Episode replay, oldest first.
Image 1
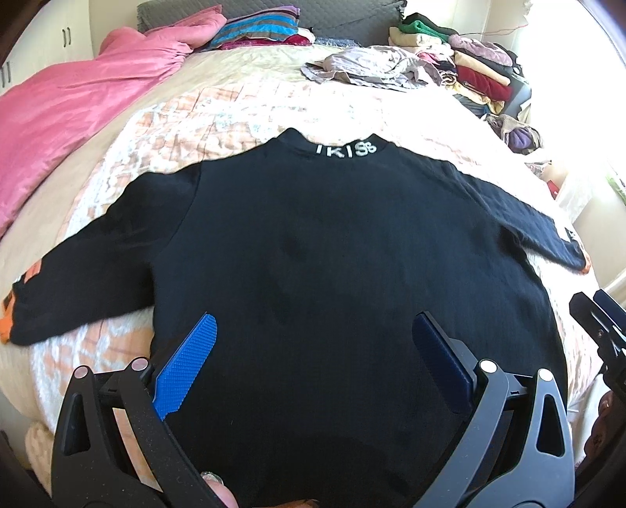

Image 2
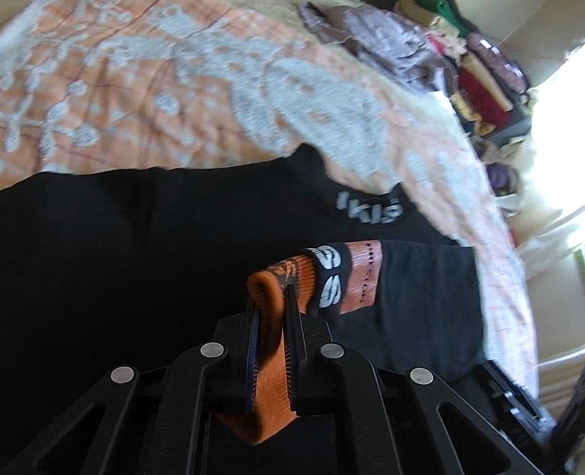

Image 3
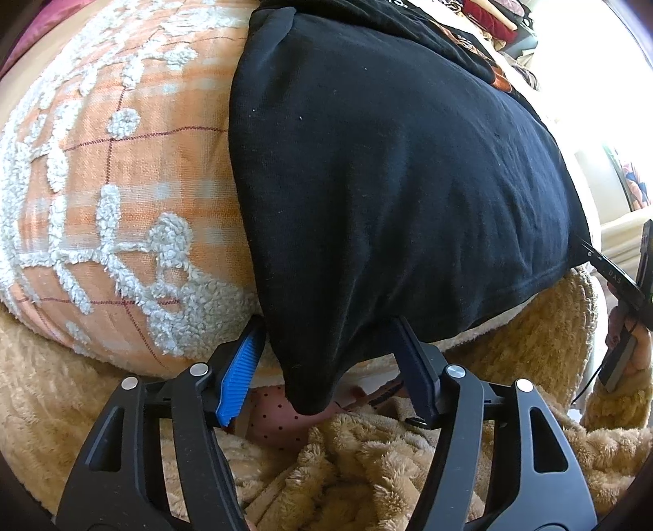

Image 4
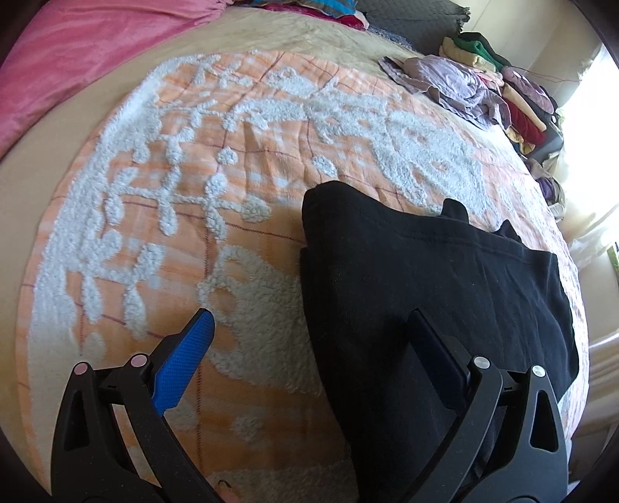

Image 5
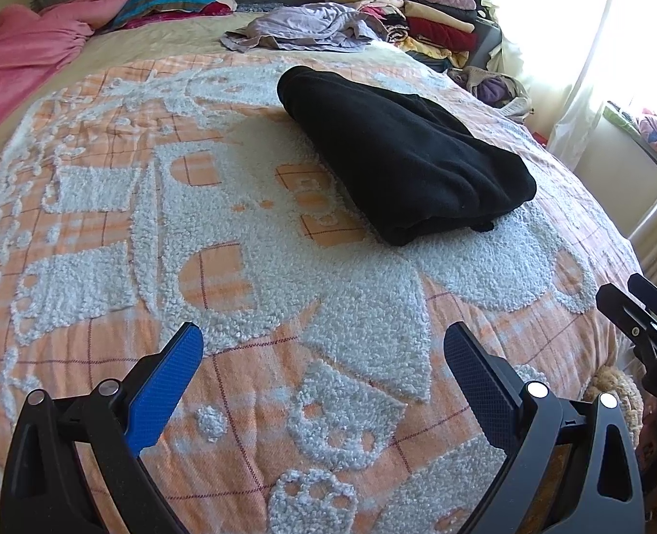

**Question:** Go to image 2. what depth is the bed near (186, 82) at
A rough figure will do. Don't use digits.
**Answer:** Twenty-two centimetres.

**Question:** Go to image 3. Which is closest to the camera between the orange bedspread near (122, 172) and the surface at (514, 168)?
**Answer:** The orange bedspread near (122, 172).

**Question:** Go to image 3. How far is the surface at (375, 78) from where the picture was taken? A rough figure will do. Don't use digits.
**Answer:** Eleven centimetres.

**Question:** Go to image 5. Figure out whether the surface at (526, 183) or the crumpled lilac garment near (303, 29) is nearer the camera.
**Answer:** The surface at (526, 183).

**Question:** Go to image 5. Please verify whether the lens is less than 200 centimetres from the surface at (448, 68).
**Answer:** Yes.

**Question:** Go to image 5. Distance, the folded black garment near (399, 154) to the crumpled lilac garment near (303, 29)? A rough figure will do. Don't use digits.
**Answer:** Seventy-two centimetres.

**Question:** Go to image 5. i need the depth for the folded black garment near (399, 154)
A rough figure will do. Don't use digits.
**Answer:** Twenty centimetres.

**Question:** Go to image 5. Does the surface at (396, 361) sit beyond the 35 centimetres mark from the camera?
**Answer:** No.

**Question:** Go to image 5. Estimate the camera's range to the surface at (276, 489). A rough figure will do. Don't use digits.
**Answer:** Eleven centimetres.

